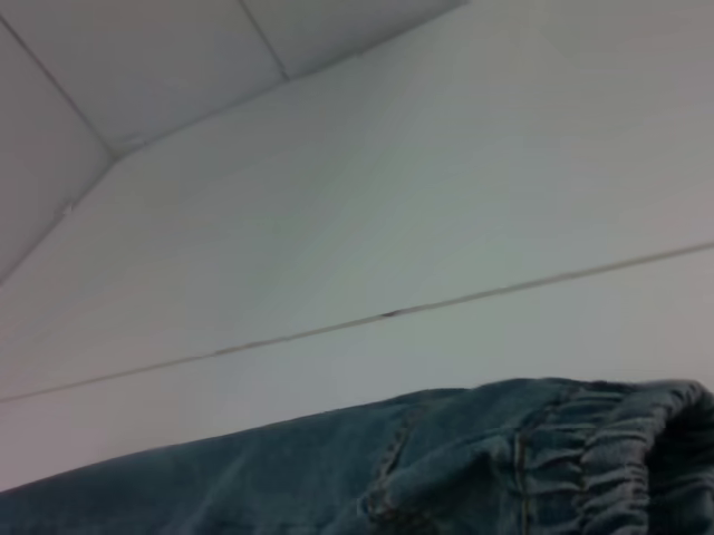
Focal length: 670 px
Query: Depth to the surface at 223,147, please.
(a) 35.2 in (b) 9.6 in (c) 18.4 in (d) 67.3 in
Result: (a)
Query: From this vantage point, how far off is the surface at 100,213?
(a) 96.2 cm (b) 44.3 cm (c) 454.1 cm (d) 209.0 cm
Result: (a)
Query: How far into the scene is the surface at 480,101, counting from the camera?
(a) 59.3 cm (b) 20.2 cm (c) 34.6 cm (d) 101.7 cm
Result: (a)
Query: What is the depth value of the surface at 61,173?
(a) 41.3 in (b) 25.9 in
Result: (a)
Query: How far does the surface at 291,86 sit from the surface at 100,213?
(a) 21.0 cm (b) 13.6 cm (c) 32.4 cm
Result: (c)
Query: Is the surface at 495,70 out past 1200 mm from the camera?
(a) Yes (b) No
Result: (b)
